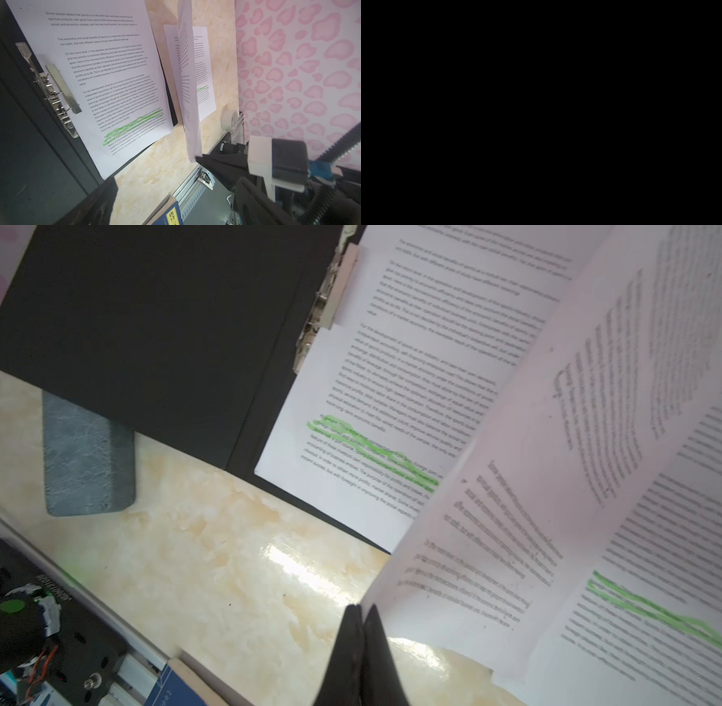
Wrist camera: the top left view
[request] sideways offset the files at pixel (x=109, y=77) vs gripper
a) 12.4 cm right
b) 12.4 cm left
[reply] b)
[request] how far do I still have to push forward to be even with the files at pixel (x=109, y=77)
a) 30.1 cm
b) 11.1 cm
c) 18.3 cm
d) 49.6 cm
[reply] c)
